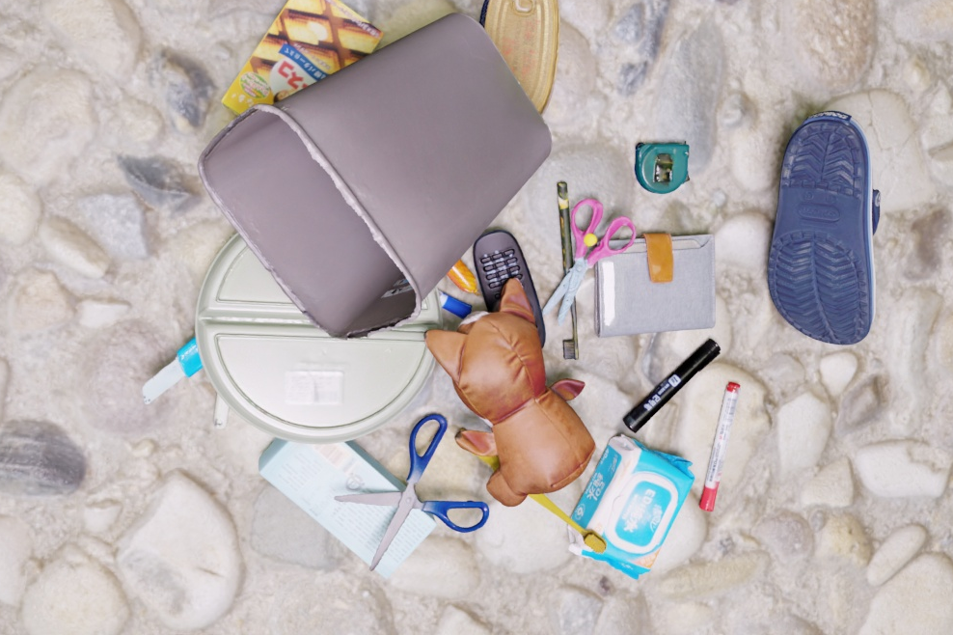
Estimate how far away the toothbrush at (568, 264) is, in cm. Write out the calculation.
Edges: (564, 181), (571, 359)
Physical span parallel to the image plane ≈ 18.4 cm
Span in the image = √((571 - 564)² + (359 - 181)²) = 178 px
Focal length ≈ 890 px
Distance = focal length · physical span / span in the image = 890 · 18.4 / 178 = 92.0 cm
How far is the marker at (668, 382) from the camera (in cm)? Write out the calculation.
Edges: (627, 427), (716, 342)
Physical span parallel to the image plane ≈ 13.3 cm
Span in the image = √((716 - 627)² + (427 - 342)²) = 123 px
Distance = focal length · physical span / span in the image = 890 · 13.3 / 123 = 96.2 cm
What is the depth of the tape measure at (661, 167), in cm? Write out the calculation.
Edges: (634, 167), (688, 167)
Physical span parallel to the image plane ≈ 5.5 cm
Span in the image = 688 - 634 = 54 px
Distance = focal length · physical span / span in the image = 890 · 5.5 / 54 = 90.6 cm
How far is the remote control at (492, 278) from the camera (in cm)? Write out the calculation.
Edges: (504, 230), (540, 344)
Physical span parallel to the image plane ≈ 12.1 cm
Span in the image = √((540 - 504)² + (344 - 230)²) = 120 px
Distance = focal length · physical span / span in the image = 890 · 12.1 / 120 = 89.7 cm
